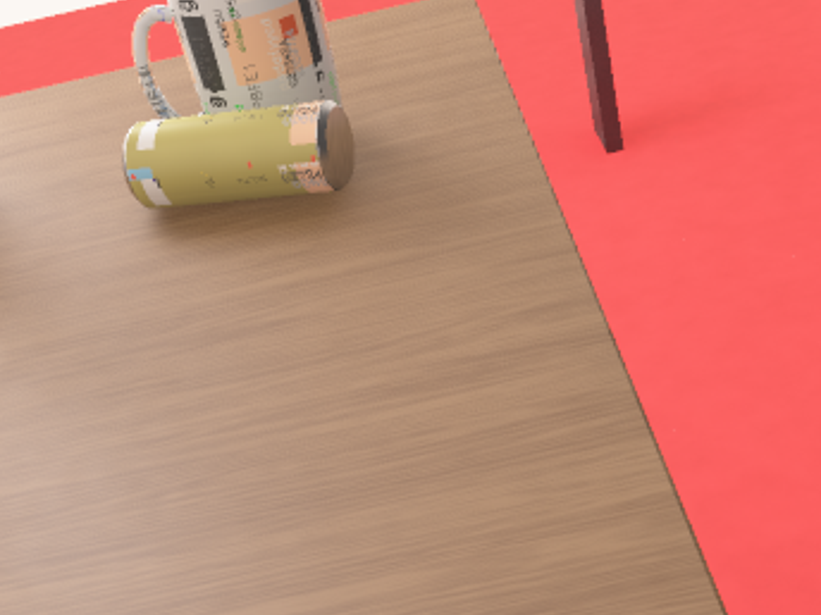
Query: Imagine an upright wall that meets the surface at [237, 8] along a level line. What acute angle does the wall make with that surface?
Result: 0°
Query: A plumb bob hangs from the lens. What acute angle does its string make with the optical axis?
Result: 64°
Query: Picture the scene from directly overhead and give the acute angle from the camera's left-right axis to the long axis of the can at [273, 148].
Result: 15°
